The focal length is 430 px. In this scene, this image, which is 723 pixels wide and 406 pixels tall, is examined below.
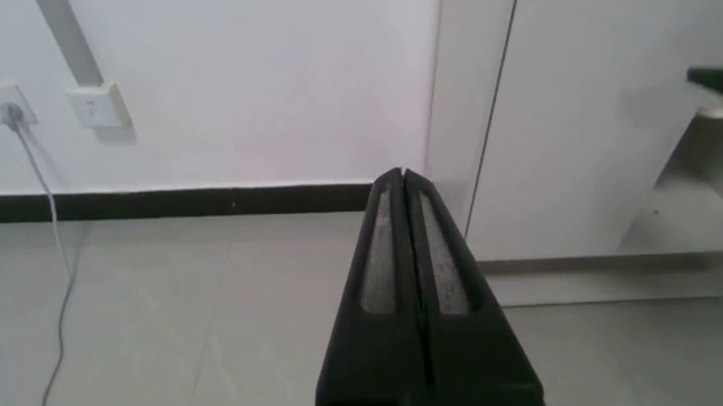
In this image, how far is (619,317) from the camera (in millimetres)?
673

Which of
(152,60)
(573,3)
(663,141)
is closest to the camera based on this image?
(573,3)

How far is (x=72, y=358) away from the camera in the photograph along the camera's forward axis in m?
0.614

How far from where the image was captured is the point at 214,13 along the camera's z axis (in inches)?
22.98

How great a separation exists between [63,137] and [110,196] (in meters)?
0.122

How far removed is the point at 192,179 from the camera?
0.747 meters

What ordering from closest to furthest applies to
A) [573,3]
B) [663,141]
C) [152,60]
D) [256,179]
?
[573,3]
[663,141]
[152,60]
[256,179]

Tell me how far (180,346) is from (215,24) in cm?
47.1

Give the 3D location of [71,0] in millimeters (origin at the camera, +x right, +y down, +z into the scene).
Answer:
(-391, -272, 563)

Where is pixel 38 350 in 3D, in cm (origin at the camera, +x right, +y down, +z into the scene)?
(-48.1, 22.0, 62.4)

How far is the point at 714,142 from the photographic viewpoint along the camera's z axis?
66.2 cm

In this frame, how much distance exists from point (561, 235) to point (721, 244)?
0.268 meters

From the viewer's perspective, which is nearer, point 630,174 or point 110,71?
point 630,174

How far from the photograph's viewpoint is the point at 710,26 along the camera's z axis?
0.386m

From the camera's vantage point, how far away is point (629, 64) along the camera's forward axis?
404 mm

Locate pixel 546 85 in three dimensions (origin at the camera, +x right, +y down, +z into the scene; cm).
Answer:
(18.2, -11.6, 41.1)

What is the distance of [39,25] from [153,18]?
15.5cm

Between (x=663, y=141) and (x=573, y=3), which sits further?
(x=663, y=141)

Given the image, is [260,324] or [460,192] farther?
[260,324]

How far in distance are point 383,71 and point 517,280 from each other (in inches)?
15.63

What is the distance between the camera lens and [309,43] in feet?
2.024

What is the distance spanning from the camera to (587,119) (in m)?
0.441

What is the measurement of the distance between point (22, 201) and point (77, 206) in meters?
0.091
